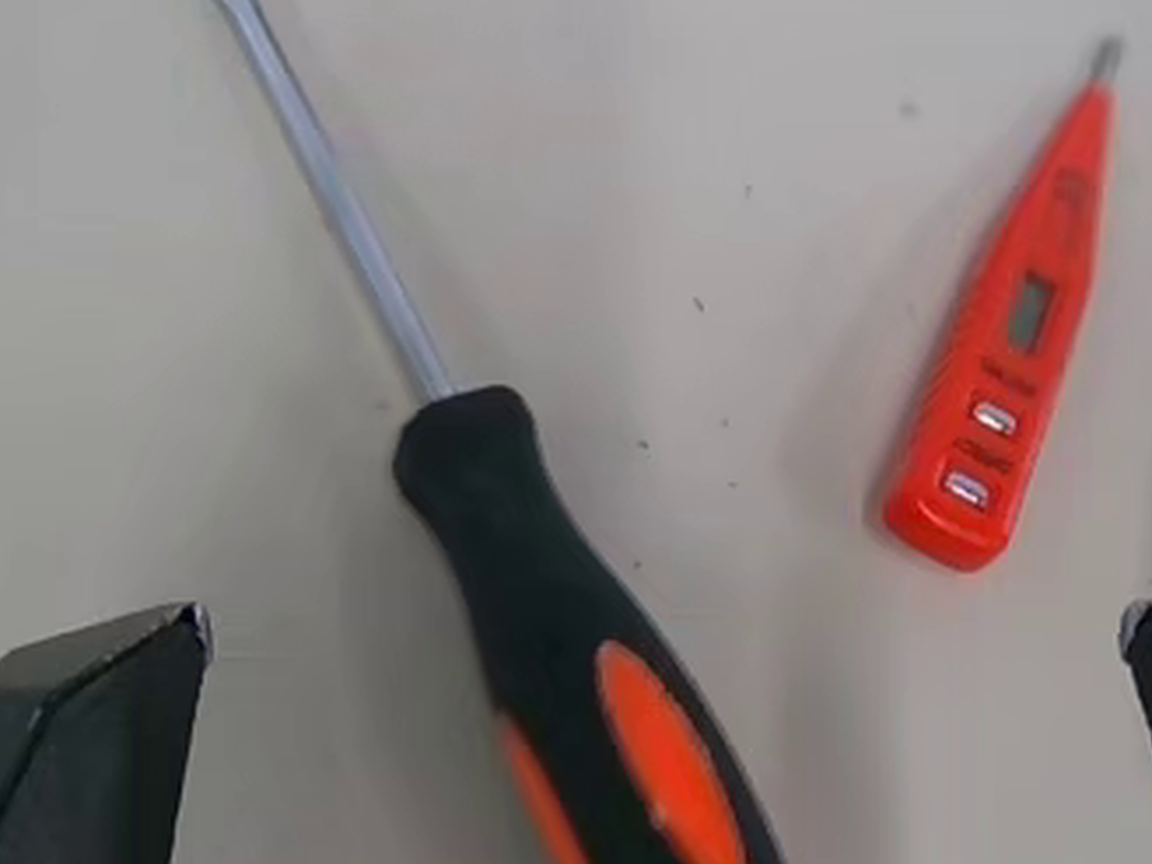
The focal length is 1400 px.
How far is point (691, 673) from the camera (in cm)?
17.4
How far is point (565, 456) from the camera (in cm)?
18.1
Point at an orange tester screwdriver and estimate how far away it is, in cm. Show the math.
Pixel: (961, 473)
Edge pixels: (972, 284), (1079, 319)
Size in pixels = sqrt((1079 - 972)**2 + (319 - 284)**2) = 113 px
Physical size ~ 1.6 cm
Distance from the camera = focal length * physical size / size in pixels = 1400 * 1.6 / 113 = 19.8 cm
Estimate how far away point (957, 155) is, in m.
0.212
